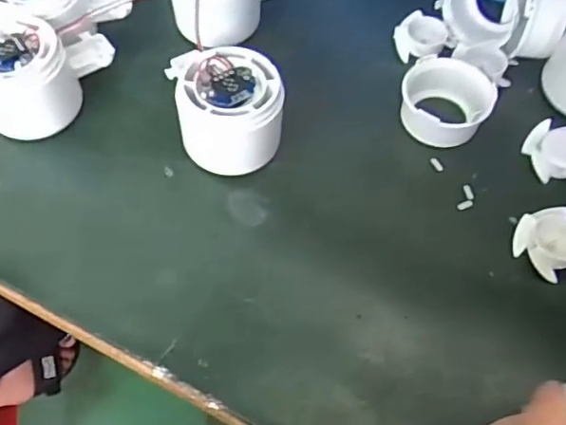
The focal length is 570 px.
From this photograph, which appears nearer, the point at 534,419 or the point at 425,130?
the point at 534,419

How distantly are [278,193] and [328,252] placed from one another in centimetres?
4.8

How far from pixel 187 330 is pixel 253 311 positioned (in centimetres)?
3.6

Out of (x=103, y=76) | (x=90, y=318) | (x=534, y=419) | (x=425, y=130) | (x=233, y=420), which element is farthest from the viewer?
(x=103, y=76)

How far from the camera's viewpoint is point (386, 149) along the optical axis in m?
0.36

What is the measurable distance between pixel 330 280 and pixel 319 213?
0.04m

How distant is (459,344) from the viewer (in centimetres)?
28.8

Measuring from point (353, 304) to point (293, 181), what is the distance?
0.279 ft

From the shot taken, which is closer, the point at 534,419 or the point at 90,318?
the point at 534,419

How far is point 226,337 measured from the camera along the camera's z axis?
299 mm

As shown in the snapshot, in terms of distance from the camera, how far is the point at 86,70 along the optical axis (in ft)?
1.18

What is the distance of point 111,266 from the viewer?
1.033 feet

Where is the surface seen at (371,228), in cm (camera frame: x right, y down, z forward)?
(5.1, 0.9, 33.0)

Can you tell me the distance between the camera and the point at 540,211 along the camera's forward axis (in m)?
0.32

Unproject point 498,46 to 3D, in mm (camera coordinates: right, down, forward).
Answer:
(143, -111, 381)

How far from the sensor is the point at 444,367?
0.938 feet

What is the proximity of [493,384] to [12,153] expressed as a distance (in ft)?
0.99

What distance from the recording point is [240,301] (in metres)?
0.31

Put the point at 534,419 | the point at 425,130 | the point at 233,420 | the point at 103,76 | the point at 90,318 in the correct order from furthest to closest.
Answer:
1. the point at 103,76
2. the point at 425,130
3. the point at 90,318
4. the point at 233,420
5. the point at 534,419

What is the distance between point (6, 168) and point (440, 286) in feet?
0.86

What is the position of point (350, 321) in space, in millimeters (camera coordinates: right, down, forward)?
(35, 56, 296)

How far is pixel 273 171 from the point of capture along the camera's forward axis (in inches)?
13.60

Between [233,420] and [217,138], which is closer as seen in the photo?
[233,420]
